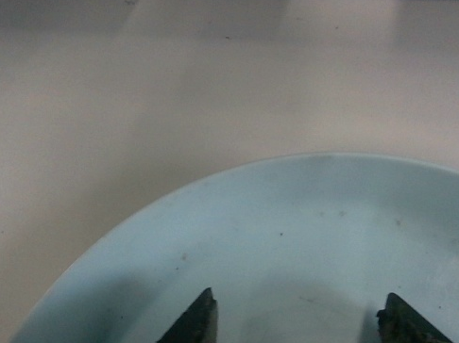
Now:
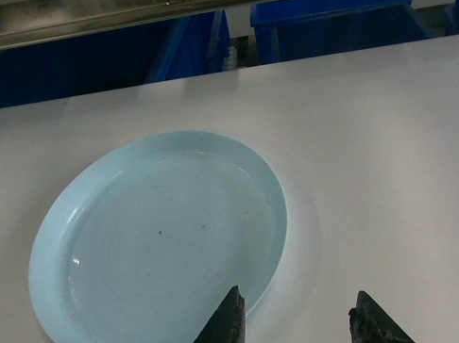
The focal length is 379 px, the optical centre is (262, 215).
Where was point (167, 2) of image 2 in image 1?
out of view
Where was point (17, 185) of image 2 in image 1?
[14, 151]
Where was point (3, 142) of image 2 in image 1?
[15, 48]
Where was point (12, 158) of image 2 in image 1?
[22, 87]
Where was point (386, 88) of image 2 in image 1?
out of view
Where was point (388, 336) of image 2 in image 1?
on the gripper
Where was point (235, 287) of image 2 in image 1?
on the gripper
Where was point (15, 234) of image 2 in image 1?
out of view
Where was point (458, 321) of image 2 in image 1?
out of view
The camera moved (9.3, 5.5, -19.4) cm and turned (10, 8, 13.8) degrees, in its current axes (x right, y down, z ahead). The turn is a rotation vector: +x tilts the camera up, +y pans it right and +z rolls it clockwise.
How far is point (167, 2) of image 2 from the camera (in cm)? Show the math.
In image 1: out of view, so can't triangulate
Depth ≈ 30.2 cm
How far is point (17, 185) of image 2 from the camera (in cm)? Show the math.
In image 1: (14, 151)
Lens distortion: small
Without the rotation = (14, 151) rotated by (-10, -8, -13.8) degrees = (-70, 288)
Shift in y = 288 - 185 = 103 px
Pixels from centre = 288 - 215 = 73 px
Depth = (focal length × move down - pixels from centre × move ahead) / shift = (379 × 5.5 - 73 × (-19.4)) / 103 = (2084.5 - (-1416.2)) / 103 = 3500.7 / 103 = 34.0 cm
